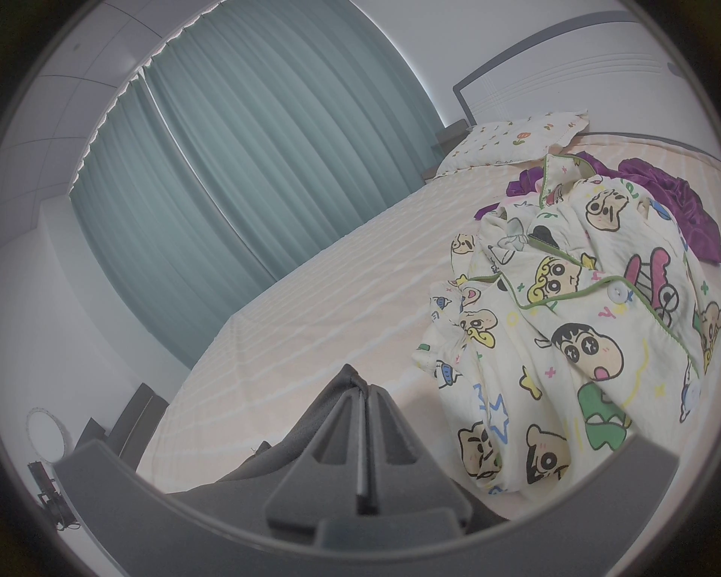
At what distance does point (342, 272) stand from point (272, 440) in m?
0.425

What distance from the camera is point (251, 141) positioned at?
1006 millimetres

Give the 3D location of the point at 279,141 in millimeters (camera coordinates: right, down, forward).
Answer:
(-534, -971, 1042)

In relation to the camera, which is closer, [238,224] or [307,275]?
[307,275]

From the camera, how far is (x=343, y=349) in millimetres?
279

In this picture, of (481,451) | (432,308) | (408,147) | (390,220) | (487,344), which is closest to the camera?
(481,451)

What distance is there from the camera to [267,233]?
1278 mm

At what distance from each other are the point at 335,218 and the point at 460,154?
87.0cm

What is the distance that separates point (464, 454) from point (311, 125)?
155.3 centimetres

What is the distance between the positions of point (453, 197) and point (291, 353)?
59.2cm

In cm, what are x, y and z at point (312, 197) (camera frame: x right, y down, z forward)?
(-32.5, -61.4, 122.6)

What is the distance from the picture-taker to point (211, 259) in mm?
1295

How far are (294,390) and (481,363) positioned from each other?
25.2 cm

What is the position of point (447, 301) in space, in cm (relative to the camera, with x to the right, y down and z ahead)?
(9.8, 1.5, 20.7)

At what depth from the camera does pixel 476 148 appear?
61.0cm

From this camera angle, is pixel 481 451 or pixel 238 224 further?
pixel 238 224

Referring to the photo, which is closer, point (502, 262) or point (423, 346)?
point (502, 262)

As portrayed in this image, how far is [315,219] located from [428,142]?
101.6 centimetres

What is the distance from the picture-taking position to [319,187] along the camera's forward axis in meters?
1.204

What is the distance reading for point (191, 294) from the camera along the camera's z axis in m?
1.388

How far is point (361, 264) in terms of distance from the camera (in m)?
0.511

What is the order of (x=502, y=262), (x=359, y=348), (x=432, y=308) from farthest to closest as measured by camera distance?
(x=359, y=348), (x=432, y=308), (x=502, y=262)

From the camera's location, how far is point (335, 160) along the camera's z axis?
3.757 ft
